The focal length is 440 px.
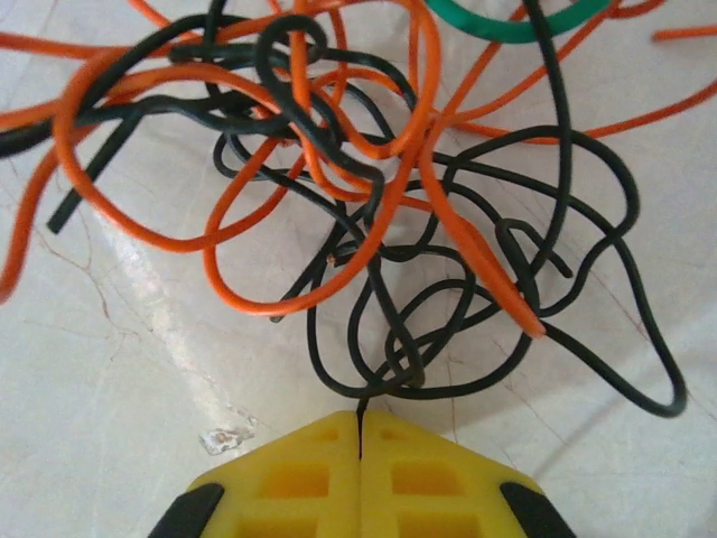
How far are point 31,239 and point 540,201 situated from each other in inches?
4.34

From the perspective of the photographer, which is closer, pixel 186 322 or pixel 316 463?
pixel 316 463

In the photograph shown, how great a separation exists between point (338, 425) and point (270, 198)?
45 millimetres

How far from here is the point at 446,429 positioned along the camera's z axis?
93 mm

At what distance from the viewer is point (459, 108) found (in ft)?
0.296

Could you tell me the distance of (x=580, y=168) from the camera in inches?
3.52

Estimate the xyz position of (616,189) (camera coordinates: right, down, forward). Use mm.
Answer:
(54, -16, 89)

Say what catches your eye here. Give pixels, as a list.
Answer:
- orange cable (143, 231)
- black cable (626, 223)

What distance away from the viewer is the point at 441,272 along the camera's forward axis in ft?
0.301

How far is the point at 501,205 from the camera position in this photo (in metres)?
0.091

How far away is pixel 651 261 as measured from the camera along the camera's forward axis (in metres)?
0.089

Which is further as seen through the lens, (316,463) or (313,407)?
(313,407)

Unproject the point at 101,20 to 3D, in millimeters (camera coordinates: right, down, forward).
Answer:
(-54, -54, 94)

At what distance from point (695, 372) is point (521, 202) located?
50mm

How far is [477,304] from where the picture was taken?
91 millimetres

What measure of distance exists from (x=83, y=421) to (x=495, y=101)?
0.368 ft

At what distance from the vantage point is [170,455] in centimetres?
9.7
